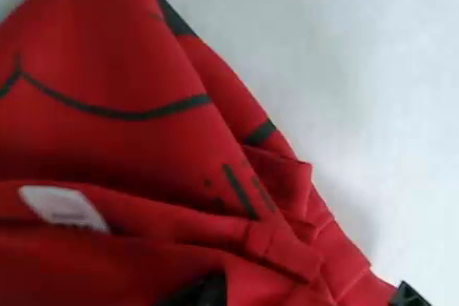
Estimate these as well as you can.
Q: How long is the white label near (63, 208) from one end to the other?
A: 2.1 cm
